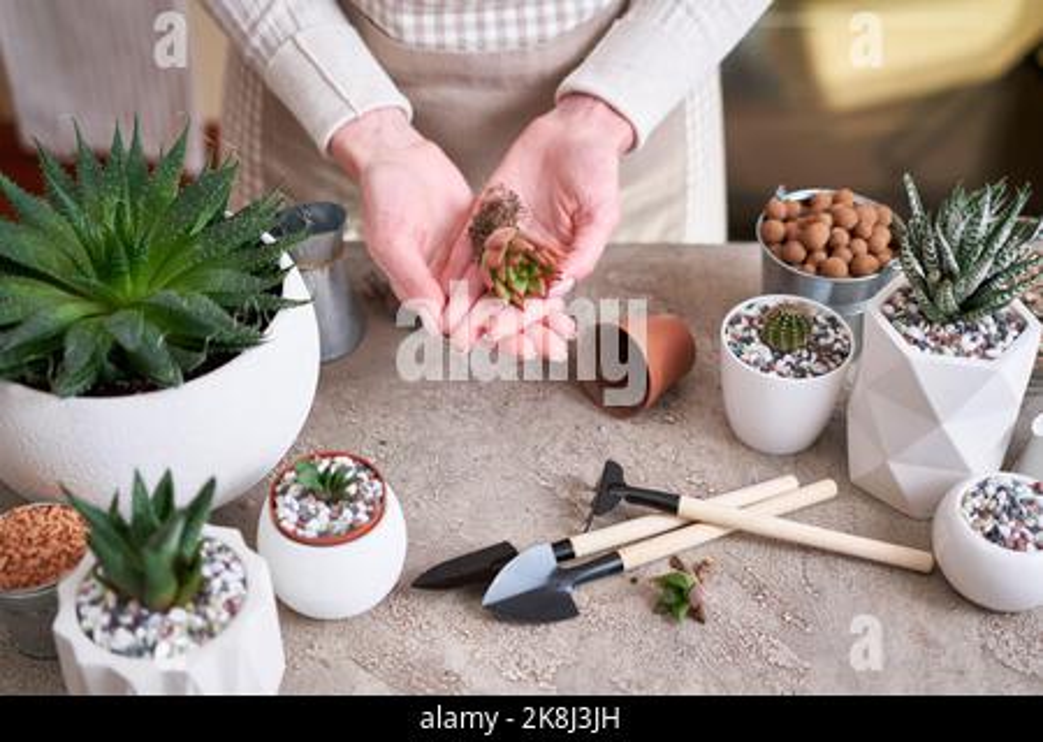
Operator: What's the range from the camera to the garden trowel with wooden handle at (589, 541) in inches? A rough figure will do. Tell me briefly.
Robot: Depth: 41 inches.
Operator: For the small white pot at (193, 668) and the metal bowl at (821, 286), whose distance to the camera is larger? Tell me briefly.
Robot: Farther: the metal bowl
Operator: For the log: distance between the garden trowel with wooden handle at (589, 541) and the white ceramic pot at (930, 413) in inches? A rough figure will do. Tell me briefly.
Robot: roughly 8 inches
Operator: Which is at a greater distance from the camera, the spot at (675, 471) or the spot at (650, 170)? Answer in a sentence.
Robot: The spot at (650, 170) is the more distant one.
